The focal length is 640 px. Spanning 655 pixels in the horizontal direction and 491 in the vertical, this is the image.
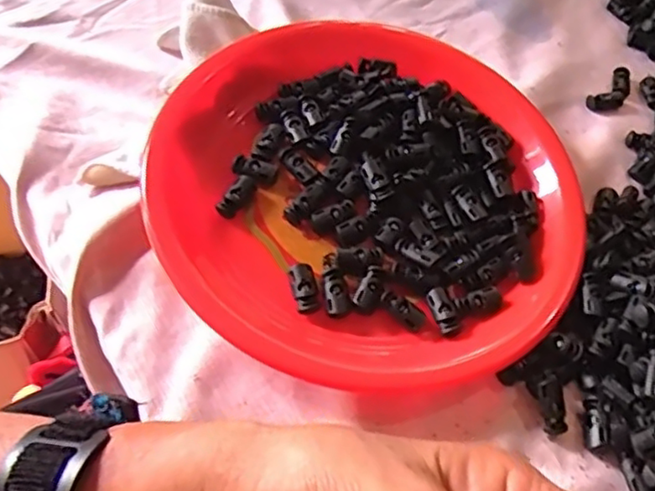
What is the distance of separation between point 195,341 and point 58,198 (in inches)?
5.04

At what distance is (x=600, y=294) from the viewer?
36.0 cm

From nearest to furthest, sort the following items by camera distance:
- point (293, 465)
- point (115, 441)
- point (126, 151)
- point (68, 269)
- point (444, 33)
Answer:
point (293, 465)
point (115, 441)
point (68, 269)
point (126, 151)
point (444, 33)

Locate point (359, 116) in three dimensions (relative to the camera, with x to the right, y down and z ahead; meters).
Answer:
(0.021, -0.082, 0.401)

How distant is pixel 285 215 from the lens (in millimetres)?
379

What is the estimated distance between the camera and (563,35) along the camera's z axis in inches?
19.92

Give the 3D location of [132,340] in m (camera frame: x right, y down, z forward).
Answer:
(-0.103, 0.050, 0.347)

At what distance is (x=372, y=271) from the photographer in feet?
1.190

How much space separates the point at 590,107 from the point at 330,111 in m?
0.206

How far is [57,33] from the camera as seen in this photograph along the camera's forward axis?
462 millimetres

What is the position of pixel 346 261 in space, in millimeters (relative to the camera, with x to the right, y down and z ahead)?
(11, 8, 363)

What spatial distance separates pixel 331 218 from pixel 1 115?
226 millimetres

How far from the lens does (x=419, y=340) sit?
353 mm

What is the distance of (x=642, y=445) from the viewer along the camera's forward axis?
1.002ft

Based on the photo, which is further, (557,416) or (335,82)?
(335,82)

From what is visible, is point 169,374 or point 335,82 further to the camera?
point 335,82

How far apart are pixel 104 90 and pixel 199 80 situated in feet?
0.271

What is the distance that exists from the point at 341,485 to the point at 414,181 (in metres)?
0.228

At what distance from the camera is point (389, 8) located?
1.679 ft

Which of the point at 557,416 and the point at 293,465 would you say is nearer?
the point at 293,465

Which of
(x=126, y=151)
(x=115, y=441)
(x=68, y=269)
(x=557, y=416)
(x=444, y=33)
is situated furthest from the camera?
(x=444, y=33)

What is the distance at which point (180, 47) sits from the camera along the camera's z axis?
1.482 ft

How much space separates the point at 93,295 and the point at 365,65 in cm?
23.0
